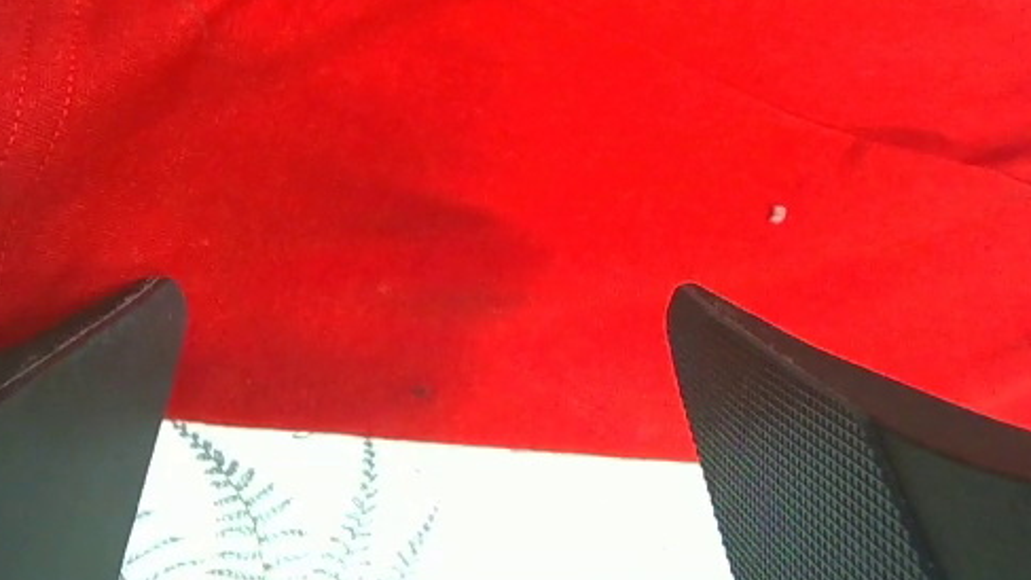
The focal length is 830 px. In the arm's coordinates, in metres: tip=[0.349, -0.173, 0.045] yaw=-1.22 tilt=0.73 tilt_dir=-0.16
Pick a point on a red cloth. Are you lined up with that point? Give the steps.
Red cloth: pixel (435, 26)
Going straight down, the gripper lands at: (367, 258)
Error right in the image: about 0.015 m
Error up in the image: about 0.047 m
Image right, in the arm's axes = (cos(yaw), sin(yaw)) = (cos(-1.22), sin(-1.22)) = (0.344, -0.939)
Image up, in the arm's axes = (-sin(yaw), cos(yaw)) = (0.939, 0.344)
Move = error right * image right + error up * image up = 0.015 * (0.344, -0.939) + 0.047 * (0.939, 0.344) = (0.049, 0.002) m
New position = tip + move = (0.349, -0.173) + (0.049, 0.002) = (0.398, -0.171) m
Length of the move = sqrt(0.049^2 + 0.002^2) = 0.049 m
Lined up (within 0.02 m)? 0.049 >= 0.02, so no
